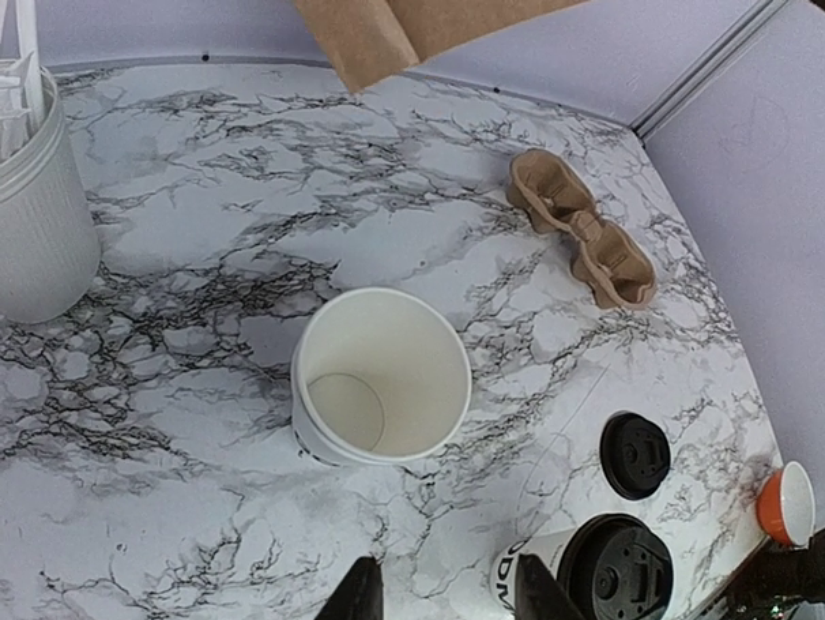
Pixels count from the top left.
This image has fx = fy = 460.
Is the round black plastic lid located at (636, 453) most distant from the left or right edge of the photo?
left

True or false: from the camera, it is false that the round black plastic lid located at (636, 453) is right of the lidless white cup located at (379, 367)?
false

On a round trip from its current spot to the lidless white cup located at (379, 367) and back, does the gripper's outbound leg head left in the camera view?
yes

